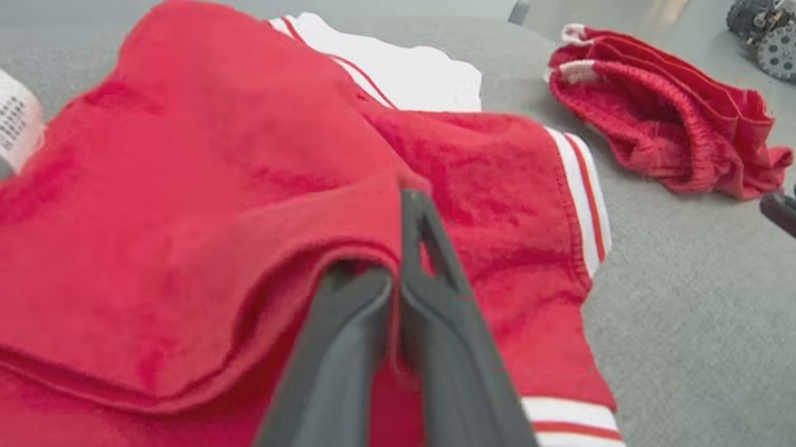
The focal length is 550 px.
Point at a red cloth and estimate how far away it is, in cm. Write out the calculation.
Pixel: (683, 123)
Edges: (550, 68), (784, 172)
Size in the image = √((784 − 550)² + (172 − 68)²) = 256 px
True size ≈ 16.8 cm
Depth = focal length × true size / size in the image = 550 × 16.8 / 256 = 36.1 cm
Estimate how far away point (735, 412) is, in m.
0.227
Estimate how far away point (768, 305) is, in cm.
29.5
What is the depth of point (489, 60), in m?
0.445
